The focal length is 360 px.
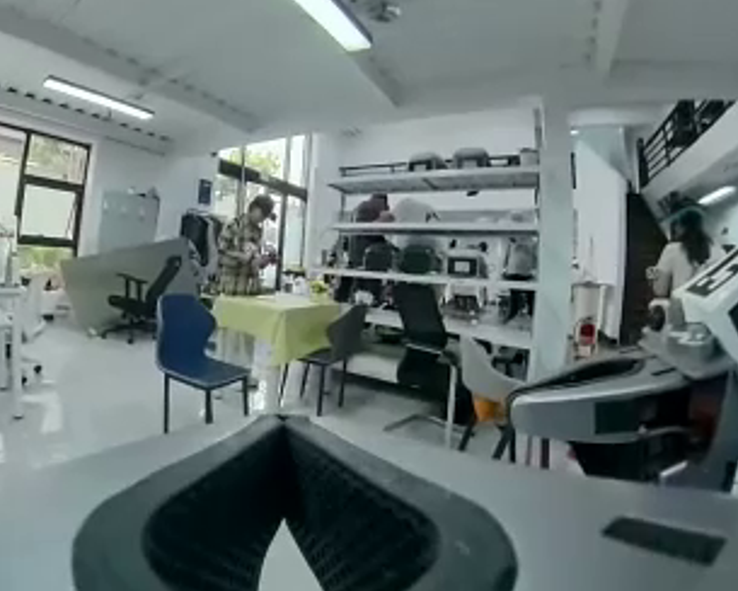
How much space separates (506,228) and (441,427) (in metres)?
1.505

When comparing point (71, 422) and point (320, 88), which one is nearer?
point (71, 422)

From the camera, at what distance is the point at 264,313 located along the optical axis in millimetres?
2322

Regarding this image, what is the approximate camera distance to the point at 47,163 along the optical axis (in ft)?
11.061

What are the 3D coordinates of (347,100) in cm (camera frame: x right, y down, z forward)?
(-16.5, -211.4, 366.8)

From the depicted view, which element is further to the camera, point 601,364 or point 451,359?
point 451,359

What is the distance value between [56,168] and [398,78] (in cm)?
446.7

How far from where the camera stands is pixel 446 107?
3.307 m

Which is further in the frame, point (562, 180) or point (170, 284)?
point (170, 284)

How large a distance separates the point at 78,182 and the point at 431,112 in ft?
15.289

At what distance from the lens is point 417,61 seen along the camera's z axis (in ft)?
9.493

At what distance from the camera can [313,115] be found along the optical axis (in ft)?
12.720

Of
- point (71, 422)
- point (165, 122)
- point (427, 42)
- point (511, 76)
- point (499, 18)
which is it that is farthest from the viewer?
point (165, 122)

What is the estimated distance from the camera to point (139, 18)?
6.293 ft

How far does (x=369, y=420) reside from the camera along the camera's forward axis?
101.92 inches

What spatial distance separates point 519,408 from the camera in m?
0.227

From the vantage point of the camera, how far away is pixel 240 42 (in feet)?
8.032

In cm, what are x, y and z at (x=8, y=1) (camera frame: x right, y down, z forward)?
(-250.8, -213.3, 129.3)

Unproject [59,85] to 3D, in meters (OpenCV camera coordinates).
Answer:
(-2.627, -1.812, 2.113)

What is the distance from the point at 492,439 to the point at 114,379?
280.7 cm

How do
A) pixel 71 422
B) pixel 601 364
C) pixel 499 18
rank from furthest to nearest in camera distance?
1. pixel 499 18
2. pixel 71 422
3. pixel 601 364

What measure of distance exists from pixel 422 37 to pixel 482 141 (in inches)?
160.05

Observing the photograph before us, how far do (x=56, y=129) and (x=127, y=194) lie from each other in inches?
53.42
